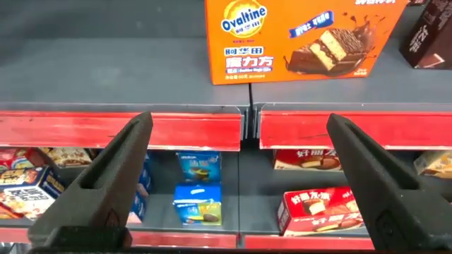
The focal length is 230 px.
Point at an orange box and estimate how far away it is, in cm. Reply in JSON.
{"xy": [299, 39], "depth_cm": 22.0}
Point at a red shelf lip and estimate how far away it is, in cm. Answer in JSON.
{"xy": [191, 130], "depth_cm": 24.0}
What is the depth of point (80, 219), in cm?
6.6
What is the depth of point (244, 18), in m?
0.204
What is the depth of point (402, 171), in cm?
8.3
